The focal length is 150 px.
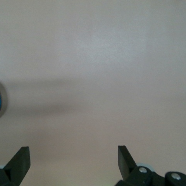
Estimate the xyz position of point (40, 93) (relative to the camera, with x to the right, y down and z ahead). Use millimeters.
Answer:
(-199, 1, 561)

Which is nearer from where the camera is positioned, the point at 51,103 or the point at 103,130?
the point at 51,103

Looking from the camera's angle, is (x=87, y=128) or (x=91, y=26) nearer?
(x=91, y=26)

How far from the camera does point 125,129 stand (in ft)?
2.03

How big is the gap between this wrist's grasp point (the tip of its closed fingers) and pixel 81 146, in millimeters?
485

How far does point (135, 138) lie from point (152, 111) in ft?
0.43

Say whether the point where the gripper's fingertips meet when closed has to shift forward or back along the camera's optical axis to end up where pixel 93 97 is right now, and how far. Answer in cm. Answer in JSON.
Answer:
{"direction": "forward", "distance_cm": 41.9}

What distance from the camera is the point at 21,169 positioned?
4.91 inches

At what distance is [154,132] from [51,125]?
0.43 metres

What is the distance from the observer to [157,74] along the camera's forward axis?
584mm

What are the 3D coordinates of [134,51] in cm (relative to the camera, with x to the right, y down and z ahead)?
(15.3, -15.3, 55.8)

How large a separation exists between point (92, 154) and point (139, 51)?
44.8cm

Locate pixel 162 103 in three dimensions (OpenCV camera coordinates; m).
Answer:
(0.275, 0.042, 0.609)

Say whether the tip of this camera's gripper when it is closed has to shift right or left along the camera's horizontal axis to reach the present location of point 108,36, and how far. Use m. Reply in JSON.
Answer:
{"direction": "right", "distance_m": 0.076}

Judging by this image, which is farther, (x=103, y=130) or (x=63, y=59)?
(x=103, y=130)

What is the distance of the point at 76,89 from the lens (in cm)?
57.0

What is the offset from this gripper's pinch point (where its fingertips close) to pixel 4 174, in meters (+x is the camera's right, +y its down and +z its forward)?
(-0.041, -0.004, -0.063)

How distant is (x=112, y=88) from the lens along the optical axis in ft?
1.90

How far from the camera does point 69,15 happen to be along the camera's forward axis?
515 mm

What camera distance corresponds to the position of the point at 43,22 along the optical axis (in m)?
0.51

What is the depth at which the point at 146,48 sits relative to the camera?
1.837ft

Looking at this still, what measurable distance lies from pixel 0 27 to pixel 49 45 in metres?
0.18

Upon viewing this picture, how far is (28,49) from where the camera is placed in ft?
1.73

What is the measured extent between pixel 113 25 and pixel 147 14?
0.13 meters

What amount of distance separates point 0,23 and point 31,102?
0.30 meters
